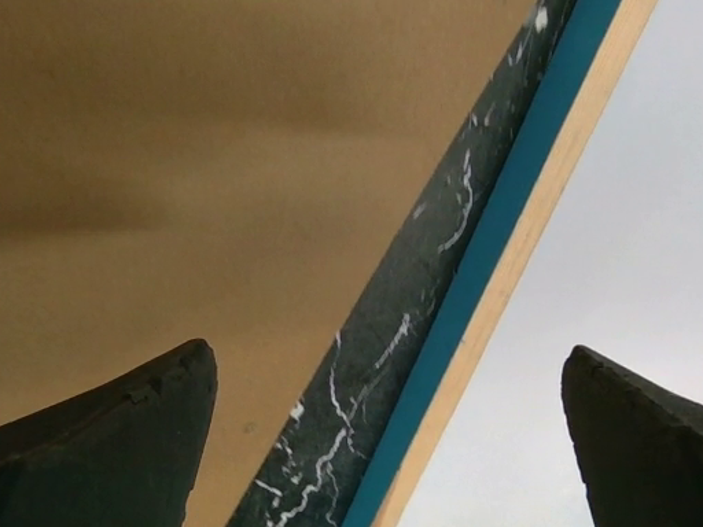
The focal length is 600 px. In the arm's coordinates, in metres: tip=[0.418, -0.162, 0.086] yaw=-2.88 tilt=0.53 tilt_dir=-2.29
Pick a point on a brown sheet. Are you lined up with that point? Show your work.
Brown sheet: at (143, 126)
Where the gripper would land: (304, 237)
Offset right in the picture ≈ -0.041 m
Offset up in the picture ≈ 0.044 m
Picture right, in the arm's axes = (cos(yaw), sin(yaw)) = (cos(-2.88), sin(-2.88)) = (-0.966, -0.259)
Picture up, in the arm's axes = (-sin(yaw), cos(yaw)) = (0.259, -0.966)
Move = offset right × picture right + offset up × picture up = -0.041 × (-0.966, -0.259) + 0.044 × (0.259, -0.966) = (0.051, -0.032) m
Goal = tip + move = (0.418, -0.162) + (0.051, -0.032) = (0.469, -0.194) m
Distance to move = √(0.051² + (-0.032)²) = 0.060 m
Lined up (within 0.02 m)? 0.060 ≥ 0.02, so no
